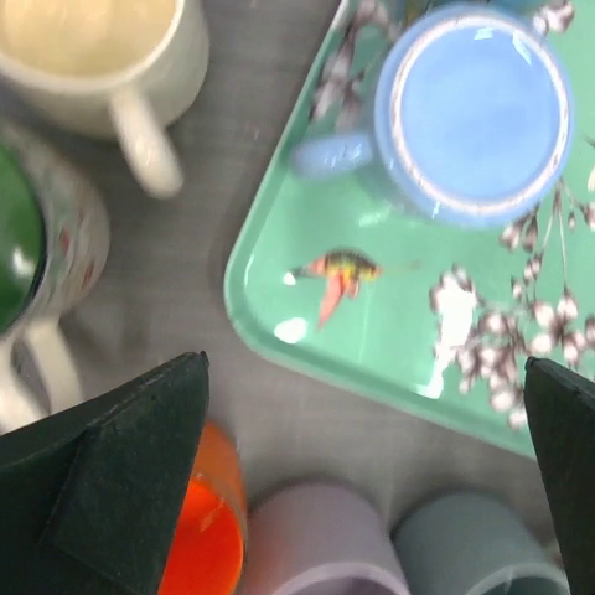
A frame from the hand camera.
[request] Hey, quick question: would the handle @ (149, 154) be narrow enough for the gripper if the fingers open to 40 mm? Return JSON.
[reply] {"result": true}
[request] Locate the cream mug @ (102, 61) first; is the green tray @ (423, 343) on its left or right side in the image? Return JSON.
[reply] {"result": "right"}
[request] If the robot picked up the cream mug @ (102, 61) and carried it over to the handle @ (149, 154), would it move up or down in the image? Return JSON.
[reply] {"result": "down"}
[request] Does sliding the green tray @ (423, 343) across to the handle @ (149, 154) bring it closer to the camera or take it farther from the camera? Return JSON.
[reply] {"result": "closer"}
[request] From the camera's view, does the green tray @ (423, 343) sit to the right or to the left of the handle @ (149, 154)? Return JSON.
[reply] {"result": "right"}
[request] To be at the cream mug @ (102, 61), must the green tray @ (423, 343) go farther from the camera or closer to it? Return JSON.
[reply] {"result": "closer"}
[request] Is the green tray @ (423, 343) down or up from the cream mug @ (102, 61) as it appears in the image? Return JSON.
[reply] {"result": "down"}
